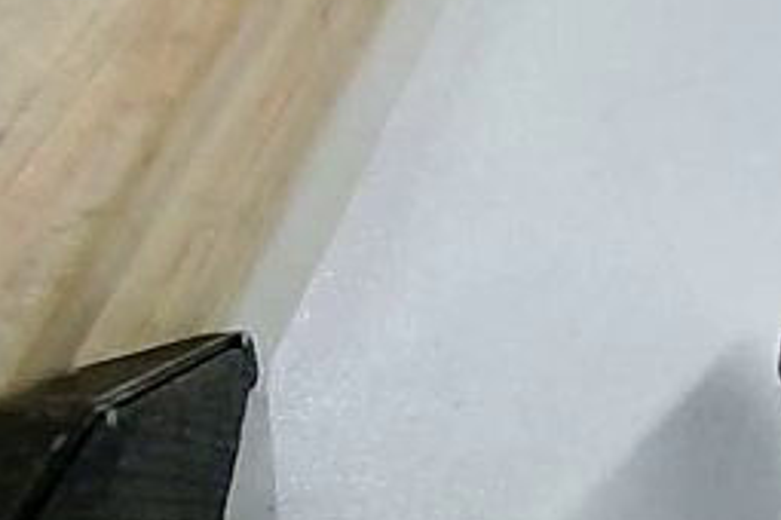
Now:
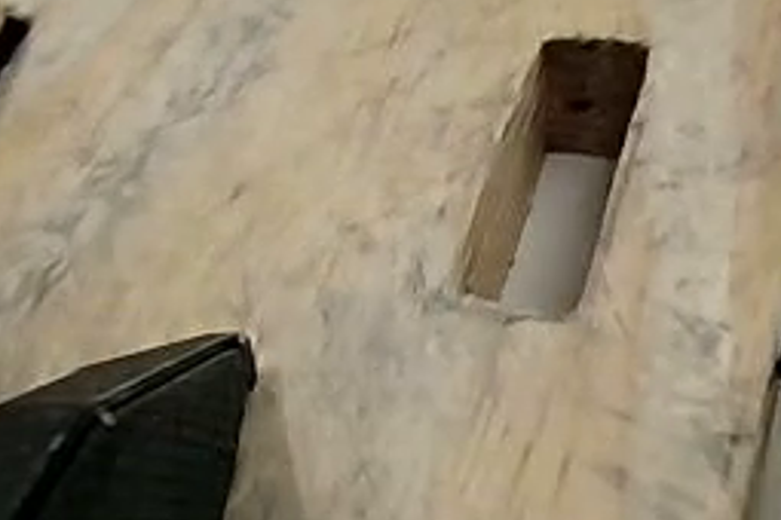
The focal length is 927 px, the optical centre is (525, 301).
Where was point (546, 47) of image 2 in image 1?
out of view
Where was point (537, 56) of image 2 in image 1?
out of view
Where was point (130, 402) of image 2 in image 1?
on the gripper
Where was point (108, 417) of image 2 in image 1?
on the gripper
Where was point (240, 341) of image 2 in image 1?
on the gripper
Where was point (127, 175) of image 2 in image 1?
out of view
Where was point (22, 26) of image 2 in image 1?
out of view
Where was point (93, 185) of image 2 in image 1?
out of view
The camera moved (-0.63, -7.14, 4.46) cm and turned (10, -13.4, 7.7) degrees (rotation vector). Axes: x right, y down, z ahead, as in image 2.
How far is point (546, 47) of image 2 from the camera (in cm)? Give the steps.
Same point in image 1: out of view, so can't triangulate
Depth by eye ≈ 11.9 cm
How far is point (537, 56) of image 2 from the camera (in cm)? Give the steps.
Same point in image 1: out of view, so can't triangulate
Depth by eye ≈ 11.8 cm
